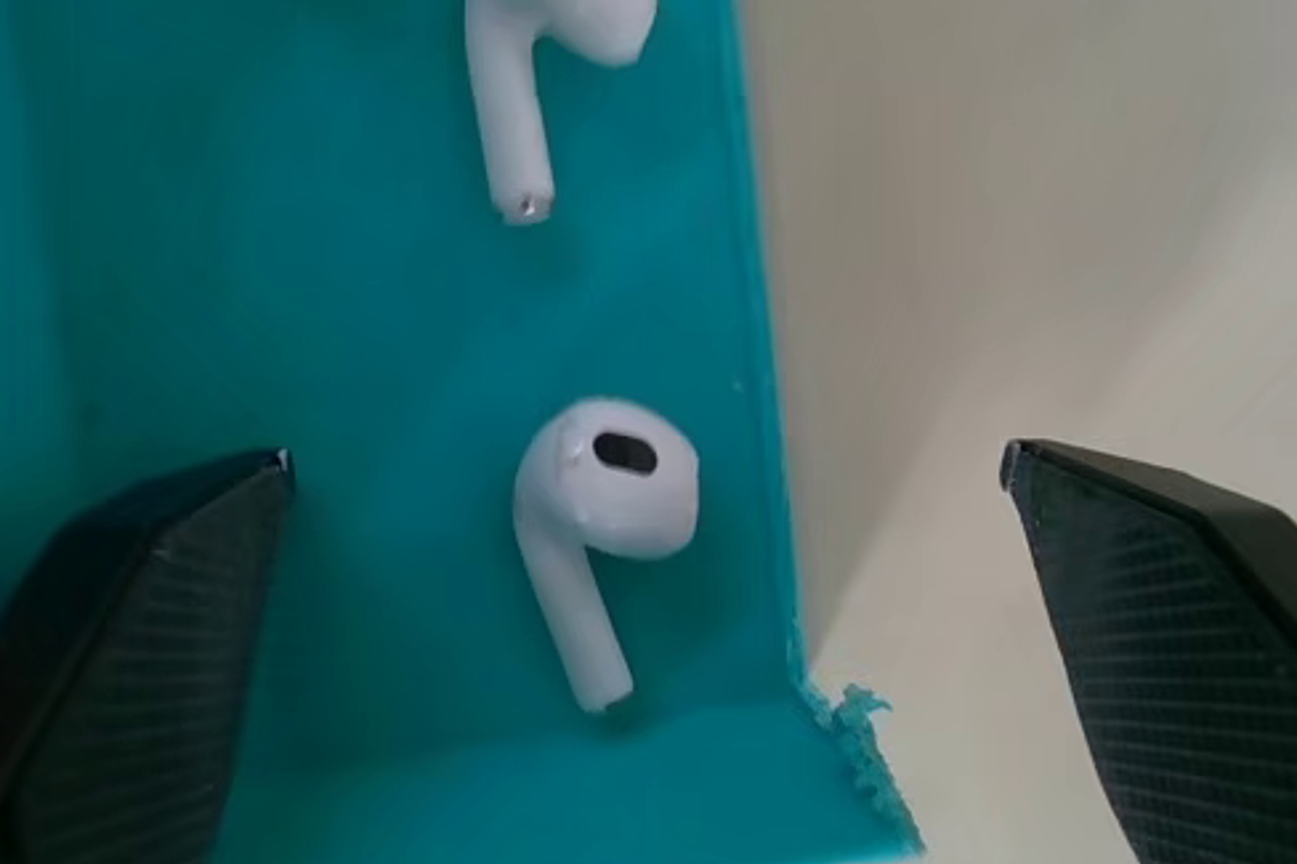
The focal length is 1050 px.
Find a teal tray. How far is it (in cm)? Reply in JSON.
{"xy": [46, 62], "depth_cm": 10.1}
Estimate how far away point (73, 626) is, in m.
0.06
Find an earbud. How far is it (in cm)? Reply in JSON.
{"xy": [607, 479], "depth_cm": 10.3}
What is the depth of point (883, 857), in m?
0.09
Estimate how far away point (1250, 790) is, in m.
0.07
